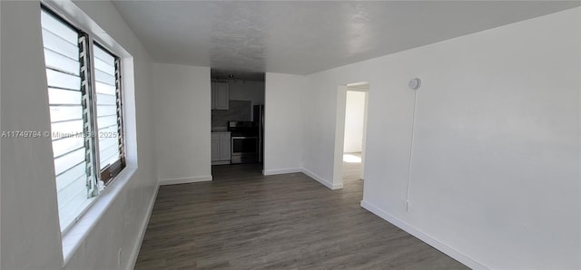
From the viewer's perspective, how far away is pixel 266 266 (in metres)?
2.27

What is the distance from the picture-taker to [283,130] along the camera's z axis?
5.34 m

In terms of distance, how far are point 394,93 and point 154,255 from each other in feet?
10.5

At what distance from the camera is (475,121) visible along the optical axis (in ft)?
7.44

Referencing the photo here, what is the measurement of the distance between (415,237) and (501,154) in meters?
1.31

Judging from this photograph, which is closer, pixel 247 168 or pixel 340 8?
pixel 340 8

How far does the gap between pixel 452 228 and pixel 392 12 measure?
2.16 meters

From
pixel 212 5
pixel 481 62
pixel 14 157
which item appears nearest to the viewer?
pixel 14 157

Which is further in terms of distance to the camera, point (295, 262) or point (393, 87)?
point (393, 87)

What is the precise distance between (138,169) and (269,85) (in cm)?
310

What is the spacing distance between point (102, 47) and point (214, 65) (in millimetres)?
2405

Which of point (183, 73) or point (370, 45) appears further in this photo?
point (183, 73)

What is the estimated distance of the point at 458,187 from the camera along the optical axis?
241cm

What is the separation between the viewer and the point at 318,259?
239 cm

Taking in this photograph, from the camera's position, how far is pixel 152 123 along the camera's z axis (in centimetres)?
379

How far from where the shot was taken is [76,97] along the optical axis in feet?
4.69

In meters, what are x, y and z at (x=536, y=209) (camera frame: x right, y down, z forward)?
(1.89, 0.58, 1.90)

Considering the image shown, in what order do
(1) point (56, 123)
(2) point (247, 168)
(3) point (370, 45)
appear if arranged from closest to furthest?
(1) point (56, 123)
(3) point (370, 45)
(2) point (247, 168)

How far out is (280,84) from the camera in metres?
5.18

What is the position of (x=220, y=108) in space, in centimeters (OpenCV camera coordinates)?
(-184, -70, 643)

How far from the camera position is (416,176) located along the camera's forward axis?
9.35 feet

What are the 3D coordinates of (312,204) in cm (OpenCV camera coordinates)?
(34, 106, 377)

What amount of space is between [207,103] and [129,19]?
8.56 ft
